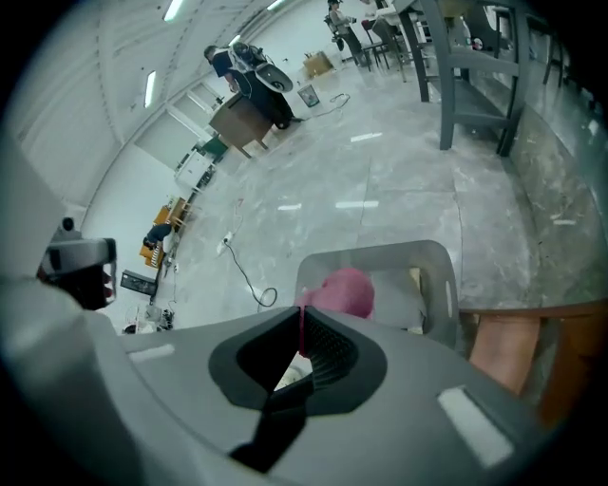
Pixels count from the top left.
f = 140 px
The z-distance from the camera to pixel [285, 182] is 107.7 cm.
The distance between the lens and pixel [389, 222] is 54.7 cm.
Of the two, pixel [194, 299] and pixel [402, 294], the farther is pixel [194, 299].
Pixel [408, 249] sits 29.9 cm from the camera.
